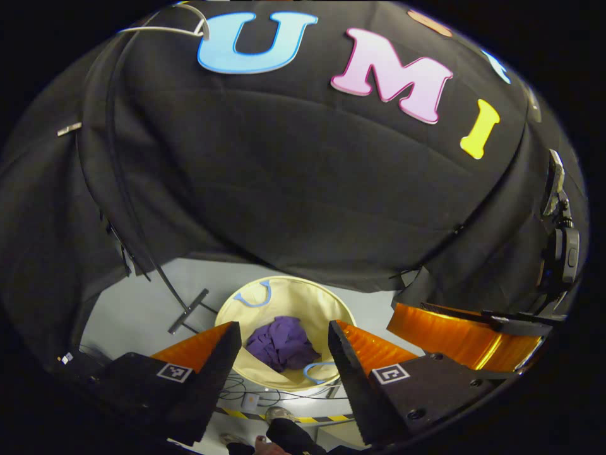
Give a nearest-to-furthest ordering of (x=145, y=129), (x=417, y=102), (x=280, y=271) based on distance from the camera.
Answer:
(x=417, y=102) < (x=145, y=129) < (x=280, y=271)

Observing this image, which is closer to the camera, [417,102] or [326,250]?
[417,102]

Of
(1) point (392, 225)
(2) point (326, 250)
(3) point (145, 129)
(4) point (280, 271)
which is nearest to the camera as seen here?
(3) point (145, 129)

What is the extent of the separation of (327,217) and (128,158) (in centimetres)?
82.1

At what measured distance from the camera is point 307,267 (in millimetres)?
1009

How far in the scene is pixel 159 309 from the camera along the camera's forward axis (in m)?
0.753

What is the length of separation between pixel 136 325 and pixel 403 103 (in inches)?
58.26

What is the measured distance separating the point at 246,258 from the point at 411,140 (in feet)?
3.232

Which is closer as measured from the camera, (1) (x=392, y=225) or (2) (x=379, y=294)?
(1) (x=392, y=225)

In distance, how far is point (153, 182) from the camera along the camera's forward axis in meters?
0.638

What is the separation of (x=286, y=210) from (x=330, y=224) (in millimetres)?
174

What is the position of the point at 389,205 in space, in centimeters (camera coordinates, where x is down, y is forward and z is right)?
(-8.4, 63.8, 29.5)

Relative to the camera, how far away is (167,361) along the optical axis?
69 mm

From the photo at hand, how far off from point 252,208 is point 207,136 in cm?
34.2

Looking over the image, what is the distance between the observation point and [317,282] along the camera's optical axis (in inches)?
42.05

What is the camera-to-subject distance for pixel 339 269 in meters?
0.989

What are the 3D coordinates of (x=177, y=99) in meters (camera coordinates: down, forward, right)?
(-0.428, 0.385, -0.349)

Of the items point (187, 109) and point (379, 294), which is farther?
point (379, 294)

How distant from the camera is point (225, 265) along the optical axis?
3.463 ft

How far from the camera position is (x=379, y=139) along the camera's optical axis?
0.485 metres

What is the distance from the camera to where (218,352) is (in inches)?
3.69

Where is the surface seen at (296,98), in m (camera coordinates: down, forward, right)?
(-0.376, 0.420, -0.008)

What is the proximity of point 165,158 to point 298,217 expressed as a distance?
0.558 meters
